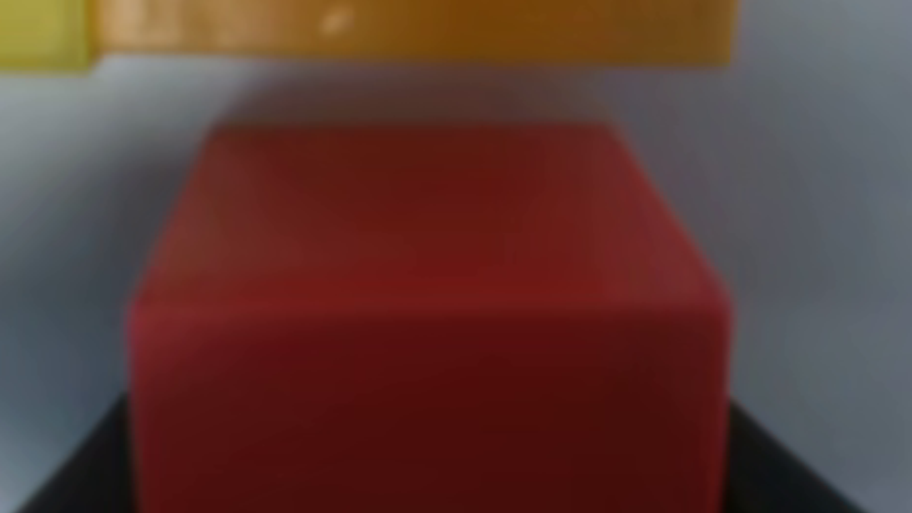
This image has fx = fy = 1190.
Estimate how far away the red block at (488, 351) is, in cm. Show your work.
Real size ≈ 4.2 cm
Edges: (130, 351), (729, 351)
Apparent size = 729 - 130 = 599 px
Distance = focal length * real size / apparent size = 1190 * 4.2 / 599 = 8.3 cm
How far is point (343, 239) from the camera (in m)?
0.091
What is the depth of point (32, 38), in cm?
7.5
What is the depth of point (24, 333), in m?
0.117
